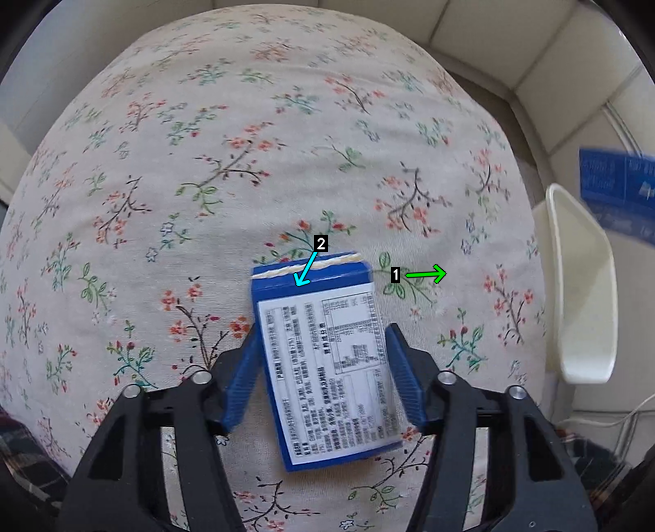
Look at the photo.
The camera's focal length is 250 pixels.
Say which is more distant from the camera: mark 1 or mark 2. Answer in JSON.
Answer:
{"value": "mark 1"}
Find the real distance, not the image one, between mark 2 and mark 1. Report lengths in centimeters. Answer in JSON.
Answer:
{"value_cm": 9.2}
